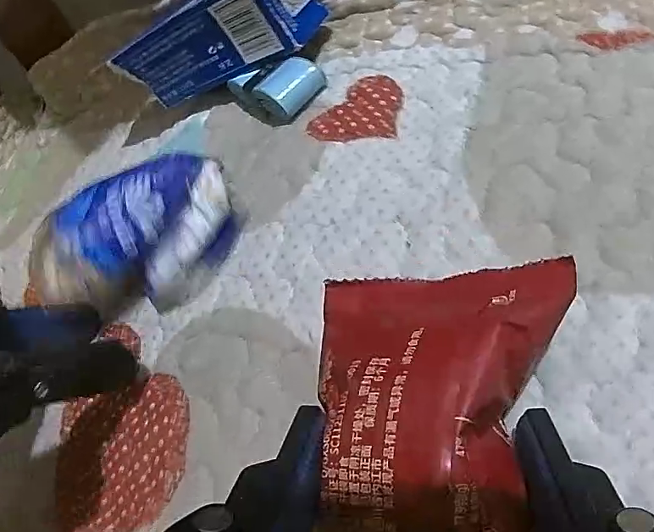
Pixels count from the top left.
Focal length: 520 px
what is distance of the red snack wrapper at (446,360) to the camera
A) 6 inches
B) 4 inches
B
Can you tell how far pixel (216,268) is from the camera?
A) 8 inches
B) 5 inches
A
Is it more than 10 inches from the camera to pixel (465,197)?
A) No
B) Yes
A
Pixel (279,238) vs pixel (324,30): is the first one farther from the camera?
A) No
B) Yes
A
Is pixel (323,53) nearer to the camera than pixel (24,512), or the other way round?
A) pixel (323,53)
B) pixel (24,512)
B
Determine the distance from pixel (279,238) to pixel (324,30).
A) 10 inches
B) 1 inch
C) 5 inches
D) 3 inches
C
